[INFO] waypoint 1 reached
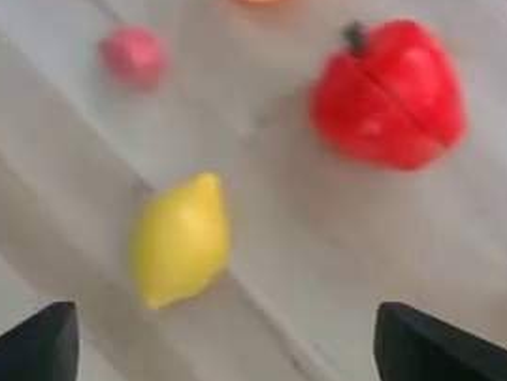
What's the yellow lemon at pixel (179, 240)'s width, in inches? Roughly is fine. 2
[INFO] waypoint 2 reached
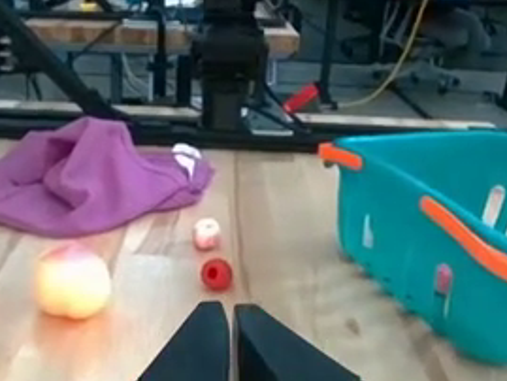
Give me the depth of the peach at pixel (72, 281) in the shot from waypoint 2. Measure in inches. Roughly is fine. 16
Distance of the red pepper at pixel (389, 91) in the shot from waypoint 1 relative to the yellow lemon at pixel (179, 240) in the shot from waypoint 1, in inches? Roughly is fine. 4
